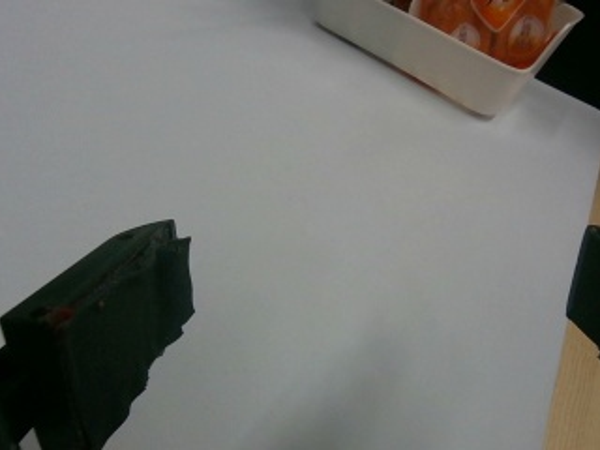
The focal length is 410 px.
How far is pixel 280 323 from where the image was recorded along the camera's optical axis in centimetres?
16.8

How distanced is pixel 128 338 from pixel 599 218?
36.9 cm

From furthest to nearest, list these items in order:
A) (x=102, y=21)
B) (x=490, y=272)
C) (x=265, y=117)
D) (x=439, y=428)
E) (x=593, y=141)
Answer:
1. (x=593, y=141)
2. (x=102, y=21)
3. (x=265, y=117)
4. (x=490, y=272)
5. (x=439, y=428)

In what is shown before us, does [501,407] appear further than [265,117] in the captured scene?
No

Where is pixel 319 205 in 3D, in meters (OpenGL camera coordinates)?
(0.011, 0.011, -0.226)

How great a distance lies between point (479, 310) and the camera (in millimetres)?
197

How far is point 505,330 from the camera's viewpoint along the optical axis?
191mm

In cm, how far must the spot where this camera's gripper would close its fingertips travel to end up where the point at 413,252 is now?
11.2

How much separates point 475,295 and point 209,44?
0.273 m

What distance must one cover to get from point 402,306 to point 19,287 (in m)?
0.153

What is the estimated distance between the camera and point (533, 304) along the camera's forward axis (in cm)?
20.8

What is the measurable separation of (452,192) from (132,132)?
0.653 ft

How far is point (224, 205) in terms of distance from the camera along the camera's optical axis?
209mm

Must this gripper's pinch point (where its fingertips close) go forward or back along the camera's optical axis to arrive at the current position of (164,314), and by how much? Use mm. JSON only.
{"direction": "back", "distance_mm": 32}

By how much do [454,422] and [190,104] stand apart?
230 mm

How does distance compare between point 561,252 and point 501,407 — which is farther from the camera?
point 561,252

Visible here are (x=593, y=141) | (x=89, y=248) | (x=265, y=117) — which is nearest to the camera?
(x=89, y=248)

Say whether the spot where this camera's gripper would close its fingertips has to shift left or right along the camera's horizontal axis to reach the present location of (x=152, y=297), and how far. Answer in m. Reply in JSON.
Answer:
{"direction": "left", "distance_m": 0.046}

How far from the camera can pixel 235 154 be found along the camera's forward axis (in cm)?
23.9

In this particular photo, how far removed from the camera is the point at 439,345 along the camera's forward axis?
17.7cm

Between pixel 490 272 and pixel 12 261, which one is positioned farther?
pixel 490 272

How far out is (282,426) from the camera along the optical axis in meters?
0.140

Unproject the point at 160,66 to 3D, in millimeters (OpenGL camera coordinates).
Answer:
(-95, 109, -288)

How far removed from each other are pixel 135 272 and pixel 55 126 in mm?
189

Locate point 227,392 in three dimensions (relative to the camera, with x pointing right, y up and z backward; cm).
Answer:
(-2.5, -5.9, -14.5)

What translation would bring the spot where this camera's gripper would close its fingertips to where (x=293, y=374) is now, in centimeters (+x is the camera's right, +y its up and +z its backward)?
(-2.2, -4.9, -4.2)

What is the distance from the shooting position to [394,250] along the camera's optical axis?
21.4cm
